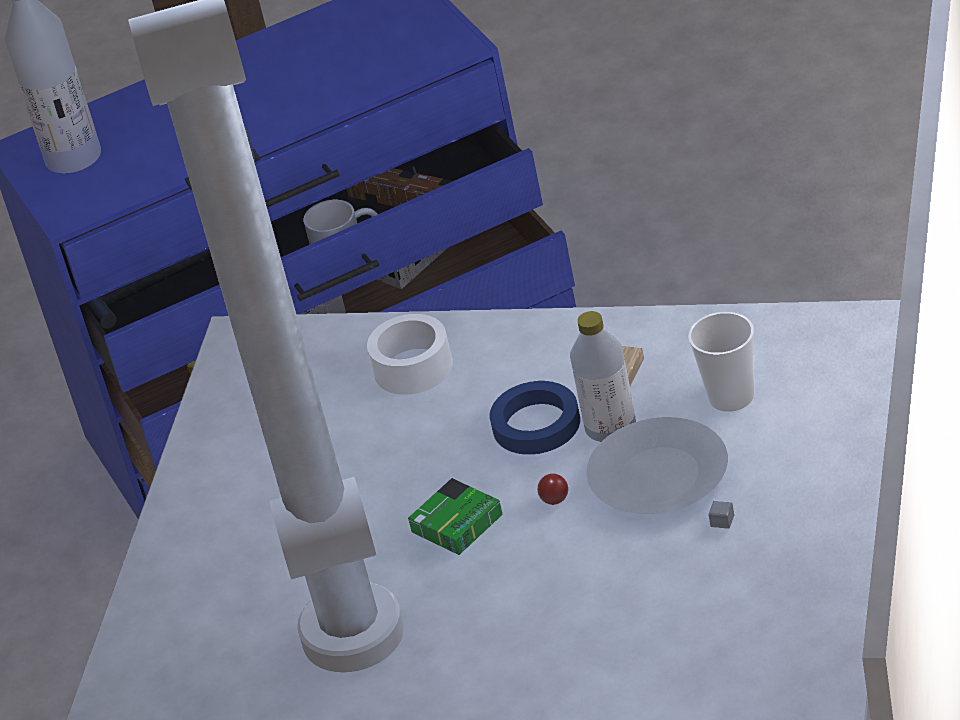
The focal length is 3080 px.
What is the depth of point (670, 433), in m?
3.74
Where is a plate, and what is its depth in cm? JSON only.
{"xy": [657, 465], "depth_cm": 371.4}
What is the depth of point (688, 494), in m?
3.66
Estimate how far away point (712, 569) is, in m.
3.57
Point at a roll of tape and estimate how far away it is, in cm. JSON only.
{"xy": [414, 368], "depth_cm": 387.6}
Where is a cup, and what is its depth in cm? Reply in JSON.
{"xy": [725, 358], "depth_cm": 370.3}
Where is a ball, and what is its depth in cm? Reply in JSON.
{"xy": [552, 489], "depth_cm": 367.4}
